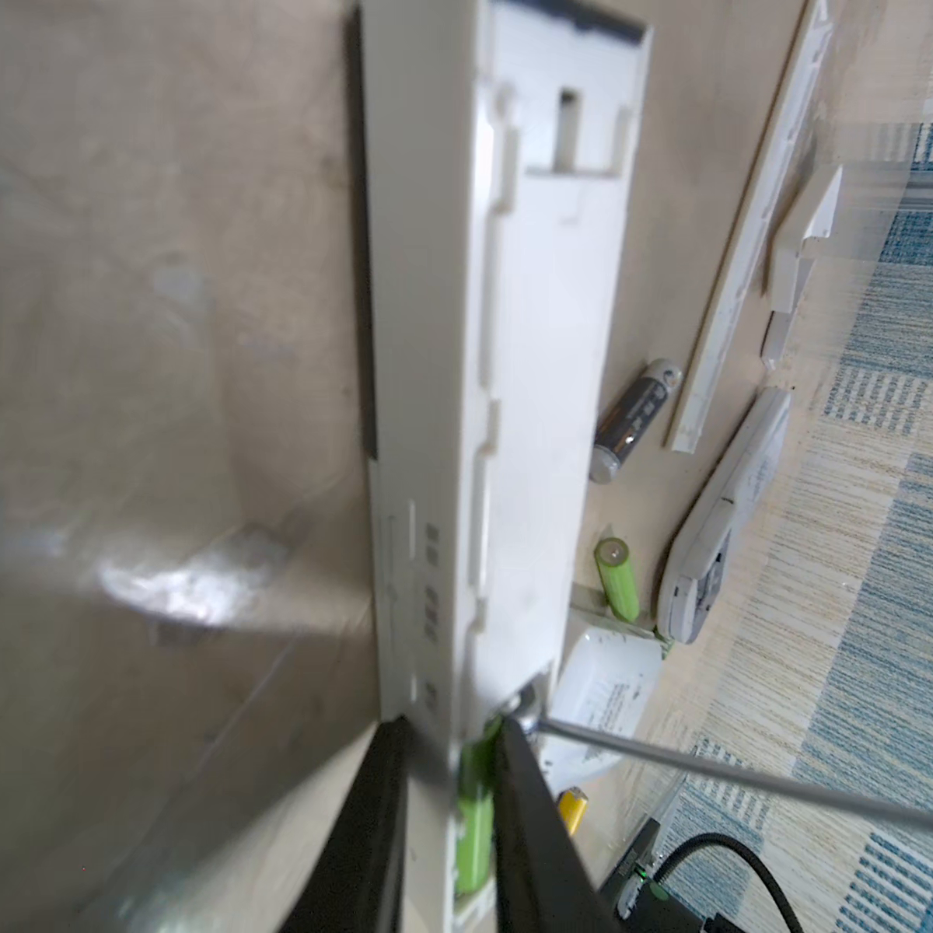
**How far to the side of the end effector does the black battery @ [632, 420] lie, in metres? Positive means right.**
0.051

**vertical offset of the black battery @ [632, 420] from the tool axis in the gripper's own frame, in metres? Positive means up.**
0.032

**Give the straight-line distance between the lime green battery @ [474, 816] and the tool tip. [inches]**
0.4

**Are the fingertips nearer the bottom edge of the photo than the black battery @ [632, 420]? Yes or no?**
yes

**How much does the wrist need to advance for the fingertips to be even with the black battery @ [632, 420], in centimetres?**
6.7

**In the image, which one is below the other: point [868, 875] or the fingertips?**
point [868, 875]

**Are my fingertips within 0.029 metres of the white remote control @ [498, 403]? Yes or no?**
no

